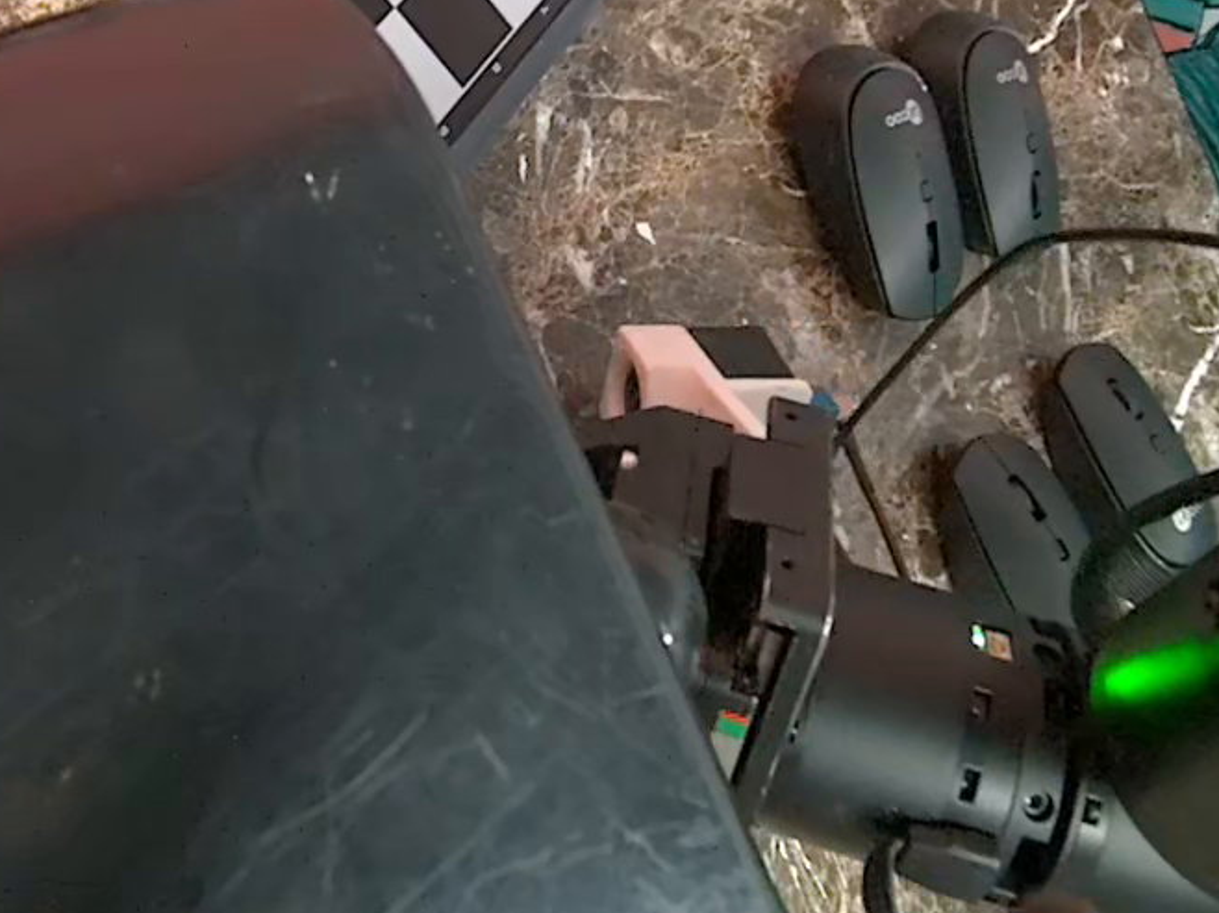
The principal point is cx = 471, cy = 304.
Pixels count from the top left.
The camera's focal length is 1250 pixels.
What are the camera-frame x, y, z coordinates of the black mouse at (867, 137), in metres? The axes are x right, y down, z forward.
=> [0.144, -0.047, 0.427]
